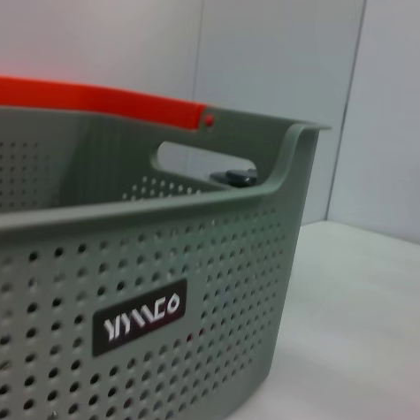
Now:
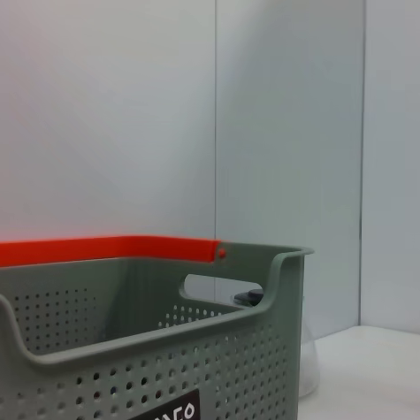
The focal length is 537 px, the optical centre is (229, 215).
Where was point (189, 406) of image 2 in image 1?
[174, 297]
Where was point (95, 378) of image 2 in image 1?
[57, 254]
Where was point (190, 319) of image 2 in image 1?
[162, 194]
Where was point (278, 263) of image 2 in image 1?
[295, 135]
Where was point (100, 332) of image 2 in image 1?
[52, 197]
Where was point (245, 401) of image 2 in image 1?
[235, 295]
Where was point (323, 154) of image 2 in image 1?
[321, 25]
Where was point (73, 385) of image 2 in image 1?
[25, 262]
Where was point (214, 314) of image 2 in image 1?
[191, 191]
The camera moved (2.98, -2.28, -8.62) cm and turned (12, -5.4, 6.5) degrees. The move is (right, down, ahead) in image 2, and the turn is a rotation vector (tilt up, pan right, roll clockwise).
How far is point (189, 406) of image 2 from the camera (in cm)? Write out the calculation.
Match in image 1: (174, 297)
Lens distortion: small
With the camera's turn undone = (174, 297) rotated by (-12, 5.4, -6.5) degrees = (240, 420)
Disparity in x = 240 − 189 = 51 px
Pixels from centre = 240 − 229 = 11 px
Depth = (focal length × move right − pixels from centre × move ahead) / disparity = (537 × 2.98 − 11 × (-8.62)) / 51 = (1600.26 − (-94.82)) / 51 = 1695.08 / 51 = 33.2 cm
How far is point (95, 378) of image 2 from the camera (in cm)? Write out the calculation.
Match in image 1: (57, 254)
Lens distortion: small
With the camera's turn undone = (57, 254) rotated by (-12, 5.4, -6.5) degrees = (118, 385)
Disparity in x = 118 − 95 = 23 px
Pixels from centre = 118 − 229 = -111 px
Depth = (focal length × move right − pixels from centre × move ahead) / disparity = (537 × 2.98 − (-111) × (-8.62)) / 23 = (1600.26 − 956.82) / 23 = 643.44 / 23 = 28.0 cm
